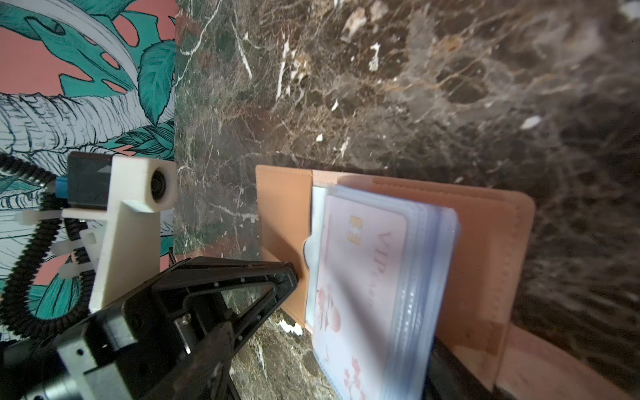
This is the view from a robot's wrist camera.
The surface at (94,134) and the surface at (55,160) are 2.9 inches apart.
Seen from the camera, the surface at (94,134) lies at a depth of 17.3 inches.
The range from the camera to the surface at (273,225) is 7.3 inches.
Between the surface at (234,35) and the surface at (577,376), the distance is 12.6 inches.
From the viewpoint of this photo, the surface at (234,35) is 9.3 inches away.
From the camera's viewpoint, the farther of the surface at (577,376) and the surface at (114,276) is the surface at (114,276).
From where the picture was taken, the surface at (210,77) is about 11.7 inches away.
From the look of it, the surface at (55,160) is 16.3 inches from the camera.
